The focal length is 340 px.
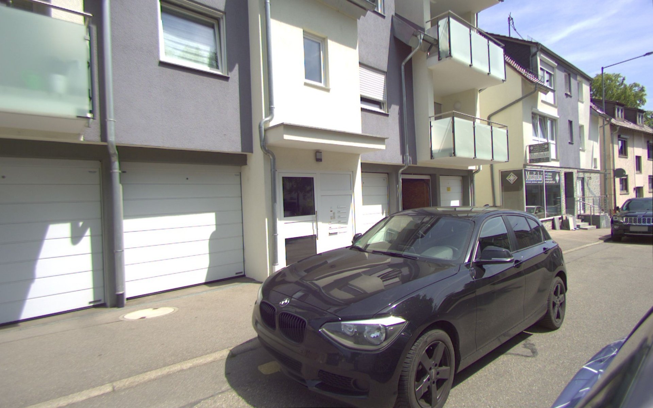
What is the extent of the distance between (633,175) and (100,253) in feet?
113

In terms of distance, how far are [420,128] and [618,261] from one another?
6.01 m

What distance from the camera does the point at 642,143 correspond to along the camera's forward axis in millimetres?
27421

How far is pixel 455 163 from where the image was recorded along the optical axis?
40.1 ft

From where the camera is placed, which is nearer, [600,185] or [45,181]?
[45,181]

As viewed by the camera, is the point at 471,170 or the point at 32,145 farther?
the point at 471,170

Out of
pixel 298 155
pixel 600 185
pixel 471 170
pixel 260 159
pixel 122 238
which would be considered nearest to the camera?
pixel 122 238

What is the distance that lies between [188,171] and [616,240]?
16293mm

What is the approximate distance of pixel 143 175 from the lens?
5915 millimetres

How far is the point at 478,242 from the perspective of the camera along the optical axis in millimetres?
4699

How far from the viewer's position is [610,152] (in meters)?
24.1

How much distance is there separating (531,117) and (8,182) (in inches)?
691

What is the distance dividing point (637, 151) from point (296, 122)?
106 feet

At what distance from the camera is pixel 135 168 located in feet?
19.1

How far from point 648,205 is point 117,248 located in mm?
19854

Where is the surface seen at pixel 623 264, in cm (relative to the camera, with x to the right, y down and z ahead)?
(733, 150, 820)

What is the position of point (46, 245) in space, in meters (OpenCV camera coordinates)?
(-4.07, 0.64, 4.98)

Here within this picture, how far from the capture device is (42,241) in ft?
16.2

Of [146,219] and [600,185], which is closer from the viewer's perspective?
[146,219]

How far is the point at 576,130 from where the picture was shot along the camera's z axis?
1885 cm

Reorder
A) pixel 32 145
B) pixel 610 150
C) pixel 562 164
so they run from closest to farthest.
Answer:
pixel 32 145 < pixel 562 164 < pixel 610 150

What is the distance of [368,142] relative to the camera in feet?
24.2

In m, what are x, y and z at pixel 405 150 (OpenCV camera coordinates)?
(2.50, -1.44, 10.15)
